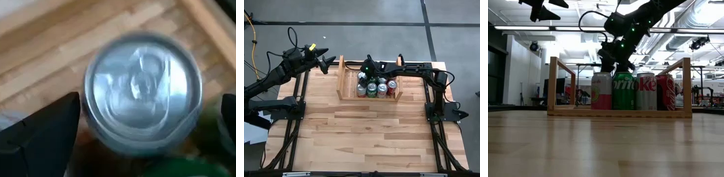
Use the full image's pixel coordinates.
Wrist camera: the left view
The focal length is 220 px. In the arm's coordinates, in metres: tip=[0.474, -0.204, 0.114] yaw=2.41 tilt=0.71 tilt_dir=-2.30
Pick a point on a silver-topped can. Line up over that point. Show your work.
Silver-topped can: pixel (142, 94)
Where the gripper would land: (156, 101)
Gap right in the image ~ -0.007 m
Gap up in the image ~ 0.002 m
Image right, in the arm's axes = (cos(yaw), sin(yaw)) = (cos(2.41), sin(2.41)) = (-0.744, 0.668)
Image up, in the arm's axes = (-sin(yaw), cos(yaw)) = (-0.668, -0.744)
Move = gap right * image right + gap up * image up = -0.007 * (-0.744, 0.668) + 0.002 * (-0.668, -0.744) = (0.004, -0.006) m
New position = tip + move = (0.474, -0.204) + (0.004, -0.006) = (0.478, -0.210) m
Length of the move = sqrt(0.004**2 + (-0.006)**2) = 0.007 m
Already lined up (within 0.02 m)? 0.007 < 0.02, so yes
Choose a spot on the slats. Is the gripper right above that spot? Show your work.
Slats: pixel (84, 30)
Where the gripper would land: (156, 101)
Gap right in the image ~ -0.066 m
Gap up in the image ~ 0.096 m
Image right, in the arm's axes = (cos(yaw), sin(yaw)) = (cos(2.41), sin(2.41)) = (-0.744, 0.668)
Image up, in the arm's axes = (-sin(yaw), cos(yaw)) = (-0.668, -0.744)
Move = gap right * image right + gap up * image up = -0.066 * (-0.744, 0.668) + 0.096 * (-0.668, -0.744) = (-0.015, -0.116) m
New position = tip + move = (0.474, -0.204) + (-0.015, -0.116) = (0.459, -0.320) m
Length of the move = sqrt((-0.015)**2 + (-0.116)**2) = 0.117 m
Lined up (within 0.02 m)? 0.117 >= 0.02, so no
